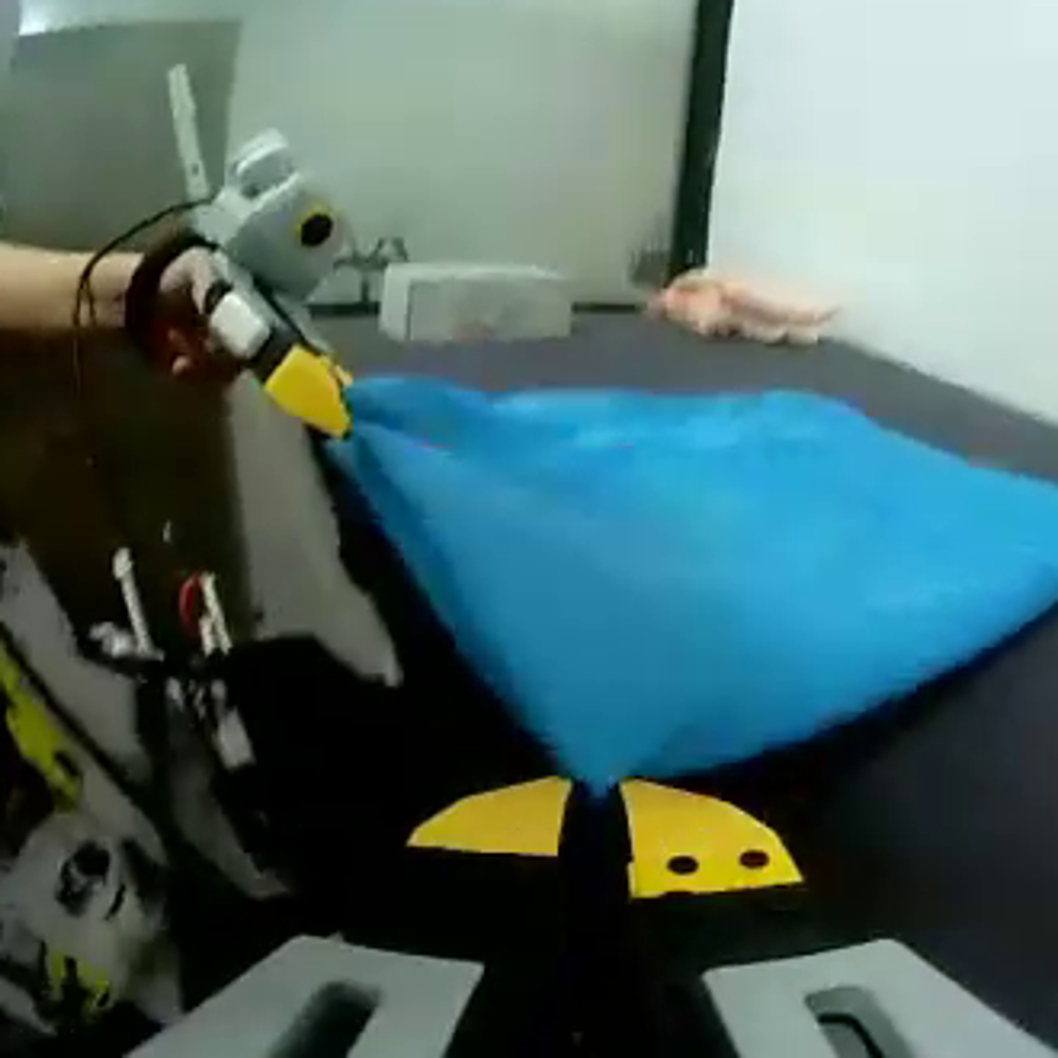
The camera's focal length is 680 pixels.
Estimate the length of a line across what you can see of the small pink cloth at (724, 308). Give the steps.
Actual span: about 20.7 cm
Edges: (663, 290), (820, 337)
Apparent span = sqrt((820 - 663)^2 + (337 - 290)^2) = 164 px
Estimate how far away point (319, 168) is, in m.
0.84
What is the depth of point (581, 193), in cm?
104.4
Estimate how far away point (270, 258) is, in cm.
34.4
